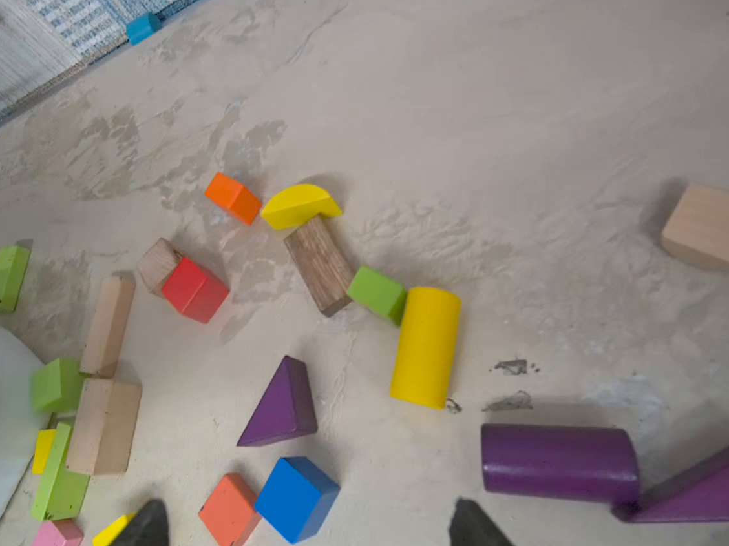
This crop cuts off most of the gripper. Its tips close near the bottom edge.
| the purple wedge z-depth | 0.26 metres |
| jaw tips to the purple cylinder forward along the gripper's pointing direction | 0.08 metres |
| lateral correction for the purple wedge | left |
